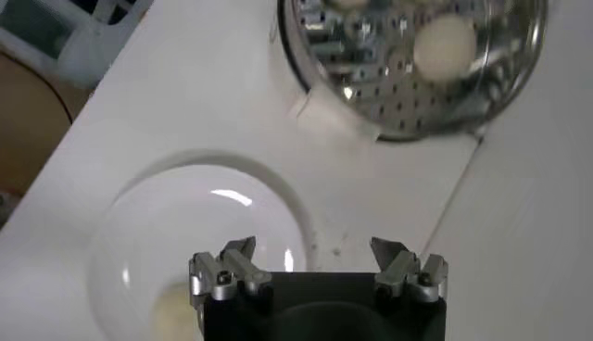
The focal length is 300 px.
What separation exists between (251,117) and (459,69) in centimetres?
29.5

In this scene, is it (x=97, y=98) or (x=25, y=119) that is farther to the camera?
(x=25, y=119)

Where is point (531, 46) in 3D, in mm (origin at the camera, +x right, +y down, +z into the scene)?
(253, -137, 329)

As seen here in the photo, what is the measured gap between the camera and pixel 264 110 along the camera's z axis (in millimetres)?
486

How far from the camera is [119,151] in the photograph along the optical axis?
0.44m

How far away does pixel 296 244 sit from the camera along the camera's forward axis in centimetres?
47.9

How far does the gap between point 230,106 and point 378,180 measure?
280 mm

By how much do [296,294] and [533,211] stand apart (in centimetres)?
43.4

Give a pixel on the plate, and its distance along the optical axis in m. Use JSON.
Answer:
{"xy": [138, 241], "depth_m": 0.446}

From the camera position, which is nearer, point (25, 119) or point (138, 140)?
point (138, 140)

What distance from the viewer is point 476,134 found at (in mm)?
574

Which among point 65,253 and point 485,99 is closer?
point 485,99

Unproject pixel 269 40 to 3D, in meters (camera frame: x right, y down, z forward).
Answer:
(-0.049, -0.209, 0.482)

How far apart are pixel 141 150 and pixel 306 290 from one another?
1.285 ft

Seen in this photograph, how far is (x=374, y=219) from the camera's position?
1.759 feet

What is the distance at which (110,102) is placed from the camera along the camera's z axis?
437 millimetres

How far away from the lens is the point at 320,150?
509 mm

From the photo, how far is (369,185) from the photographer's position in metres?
0.53
